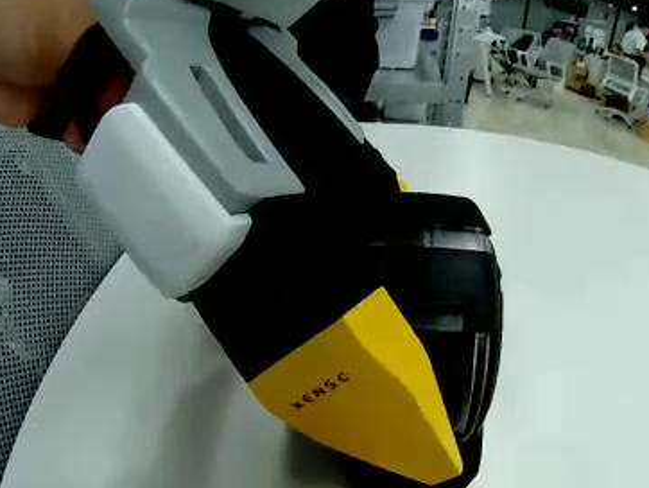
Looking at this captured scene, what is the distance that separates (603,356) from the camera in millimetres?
153

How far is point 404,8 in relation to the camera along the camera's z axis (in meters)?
0.831

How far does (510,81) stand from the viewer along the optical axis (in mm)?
3570

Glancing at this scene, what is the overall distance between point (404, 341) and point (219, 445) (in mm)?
114

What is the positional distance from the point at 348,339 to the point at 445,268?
0.120 feet

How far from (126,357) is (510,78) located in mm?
4394

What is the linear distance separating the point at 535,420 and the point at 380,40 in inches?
38.95

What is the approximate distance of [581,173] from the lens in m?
0.342

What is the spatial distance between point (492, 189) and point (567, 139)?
9.180 feet

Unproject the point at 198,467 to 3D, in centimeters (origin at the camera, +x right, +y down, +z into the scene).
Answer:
(-5.9, 8.7, 13.3)

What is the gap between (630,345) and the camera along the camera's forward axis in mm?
156

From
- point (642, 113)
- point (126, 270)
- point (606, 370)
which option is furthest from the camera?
point (642, 113)

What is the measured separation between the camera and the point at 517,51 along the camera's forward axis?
11.220 feet

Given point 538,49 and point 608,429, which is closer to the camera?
point 608,429

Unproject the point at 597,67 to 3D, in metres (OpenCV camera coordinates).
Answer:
(2.913, -2.268, 3.243)

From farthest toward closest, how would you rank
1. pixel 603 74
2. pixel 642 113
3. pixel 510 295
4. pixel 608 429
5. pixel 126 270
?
pixel 603 74
pixel 642 113
pixel 126 270
pixel 510 295
pixel 608 429

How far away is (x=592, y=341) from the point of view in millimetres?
162

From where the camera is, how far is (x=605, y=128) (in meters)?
2.808

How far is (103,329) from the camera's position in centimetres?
20.5

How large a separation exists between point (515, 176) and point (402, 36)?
75.3 cm

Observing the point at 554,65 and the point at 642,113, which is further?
the point at 554,65

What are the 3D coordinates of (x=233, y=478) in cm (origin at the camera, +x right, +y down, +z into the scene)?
(-4.2, 8.9, 12.9)

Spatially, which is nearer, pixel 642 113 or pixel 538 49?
pixel 642 113
